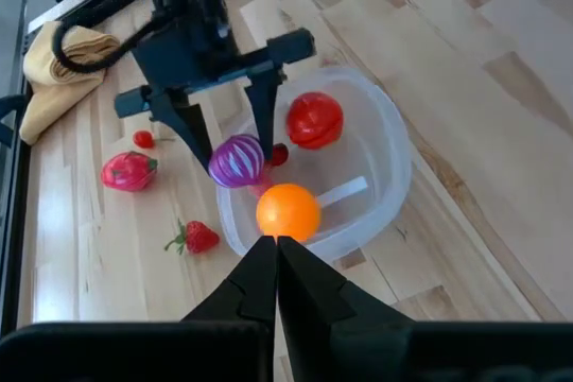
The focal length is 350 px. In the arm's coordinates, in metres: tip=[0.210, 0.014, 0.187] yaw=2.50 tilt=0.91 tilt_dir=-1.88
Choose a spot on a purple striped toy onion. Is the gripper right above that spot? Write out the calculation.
Purple striped toy onion: pixel (238, 160)
Going straight down, the gripper lands at: (359, 327)
Offset right in the picture ≈ -0.068 m
Offset up in the picture ≈ 0.121 m
Picture right, in the arm's axes = (cos(yaw), sin(yaw)) = (cos(2.50), sin(2.50)) = (-0.801, 0.598)
Picture up, in the arm's axes = (-sin(yaw), cos(yaw)) = (-0.598, -0.801)
Move = offset right · picture right + offset up · picture up = -0.068 · (-0.801, 0.598) + 0.121 · (-0.598, -0.801) = (-0.018, -0.138) m
Target = tip + move = (0.210, 0.014) + (-0.018, -0.138) = (0.192, -0.124) m
Distance to move = √((-0.018)² + (-0.138)²) = 0.139 m
Lined up (within 0.02 m)? 0.139 ≥ 0.02, so no
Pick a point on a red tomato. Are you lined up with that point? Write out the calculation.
Red tomato: pixel (316, 120)
Going straight down, the gripper lands at: (359, 327)
Offset right in the picture ≈ -0.006 m
Offset up in the picture ≈ 0.165 m
Picture right, in the arm's axes = (cos(yaw), sin(yaw)) = (cos(2.50), sin(2.50)) = (-0.801, 0.598)
Picture up, in the arm's axes = (-sin(yaw), cos(yaw)) = (-0.598, -0.801)
Move = offset right · picture right + offset up · picture up = -0.006 · (-0.801, 0.598) + 0.165 · (-0.598, -0.801) = (-0.094, -0.136) m
Target = tip + move = (0.210, 0.014) + (-0.094, -0.136) = (0.116, -0.122) m
Distance to move = √((-0.094)² + (-0.136)²) = 0.165 m
Lined up (within 0.02 m)? 0.165 ≥ 0.02, so no
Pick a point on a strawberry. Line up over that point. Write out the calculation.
Strawberry: pixel (194, 238)
Going straight down, the gripper lands at: (359, 327)
Offset right in the picture ≈ -0.144 m
Offset up in the picture ≈ 0.088 m
Picture right, in the arm's axes = (cos(yaw), sin(yaw)) = (cos(2.50), sin(2.50)) = (-0.801, 0.598)
Picture up, in the arm's axes = (-sin(yaw), cos(yaw)) = (-0.598, -0.801)
Move = offset right · picture right + offset up · picture up = -0.144 · (-0.801, 0.598) + 0.088 · (-0.598, -0.801) = (0.063, -0.157) m
Target = tip + move = (0.210, 0.014) + (0.063, -0.157) = (0.273, -0.143) m
Distance to move = √(0.063² + (-0.157)²) = 0.169 m
Lined up to begin with (within 0.02 m)? 0.169 ≥ 0.02, so no
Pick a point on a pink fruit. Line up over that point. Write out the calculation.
Pink fruit: pixel (125, 169)
Going straight down, the gripper lands at: (359, 327)
Offset right in the picture ≈ -0.230 m
Offset up in the picture ≈ 0.176 m
Picture right, in the arm's axes = (cos(yaw), sin(yaw)) = (cos(2.50), sin(2.50)) = (-0.801, 0.598)
Picture up, in the arm's axes = (-sin(yaw), cos(yaw)) = (-0.598, -0.801)
Move = offset right · picture right + offset up · picture up = -0.230 · (-0.801, 0.598) + 0.176 · (-0.598, -0.801) = (0.079, -0.279) m
Target = tip + move = (0.210, 0.014) + (0.079, -0.279) = (0.289, -0.265) m
Distance to move = √(0.079² + (-0.279)²) = 0.290 m
Lined up to begin with (within 0.02 m)? 0.290 ≥ 0.02, so no
